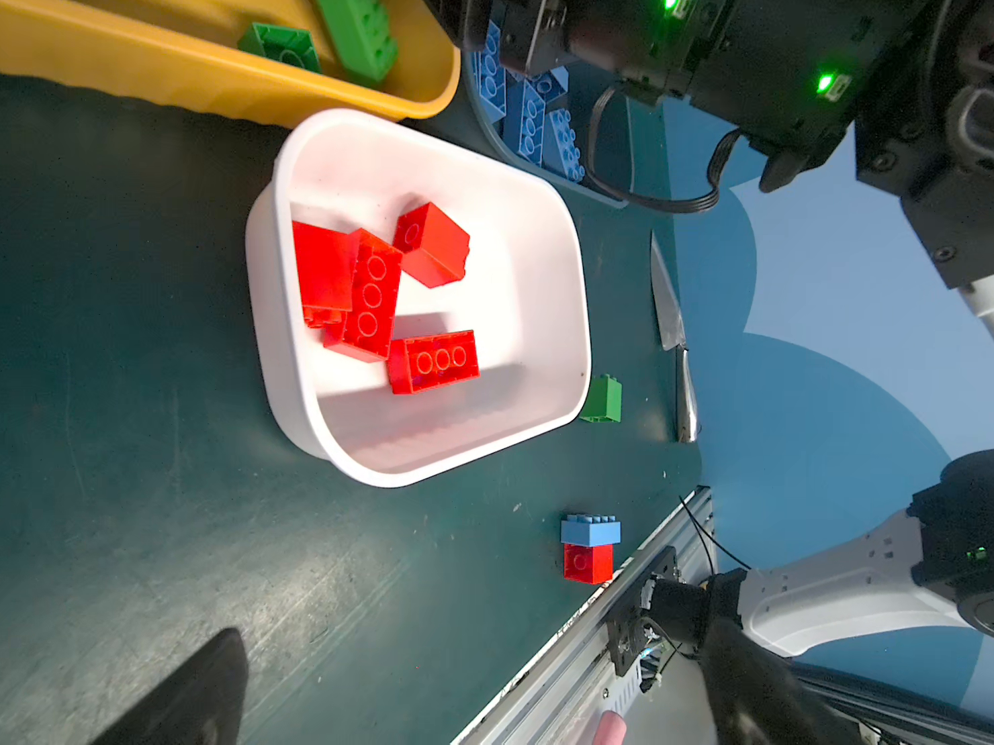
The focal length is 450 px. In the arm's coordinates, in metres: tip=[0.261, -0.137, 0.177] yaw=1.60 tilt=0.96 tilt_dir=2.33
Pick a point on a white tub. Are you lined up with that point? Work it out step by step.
White tub: pixel (270, 330)
Where the gripper would land, going straight down: (199, 531)
Error right in the picture: about 0.012 m
Error up in the picture: about 0.084 m
Picture right, in the arm's axes = (cos(yaw), sin(yaw)) = (cos(1.60), sin(1.60)) = (-0.029, 1.000)
Picture up, in the arm's axes = (-sin(yaw), cos(yaw)) = (-1.000, -0.029)
Move = error right * picture right + error up * picture up = 0.012 * (-0.029, 1.000) + 0.084 * (-1.000, -0.029) = (-0.084, 0.010) m
Target = tip + move = (0.261, -0.137) + (-0.084, 0.010) = (0.177, -0.127) m
Length of the move = sqrt((-0.084)^2 + 0.010^2) = 0.085 m
Lined up (within 0.02 m)? 0.085 >= 0.02, so no
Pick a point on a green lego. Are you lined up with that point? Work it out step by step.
Green lego: pixel (602, 401)
Where the gripper would land, going straight down: (199, 531)
Error right in the picture: about 0.347 m
Error up in the picture: about 0.071 m
Picture right, in the arm's axes = (cos(yaw), sin(yaw)) = (cos(1.60), sin(1.60)) = (-0.029, 1.000)
Picture up, in the arm's axes = (-sin(yaw), cos(yaw)) = (-1.000, -0.029)
Move = error right * picture right + error up * picture up = 0.347 * (-0.029, 1.000) + 0.071 * (-1.000, -0.029) = (-0.081, 0.345) m
Target = tip + move = (0.261, -0.137) + (-0.081, 0.345) = (0.180, 0.208) m
Length of the move = sqrt((-0.081)^2 + 0.345^2) = 0.354 m
Lined up (within 0.02 m)? 0.354 >= 0.02, so no
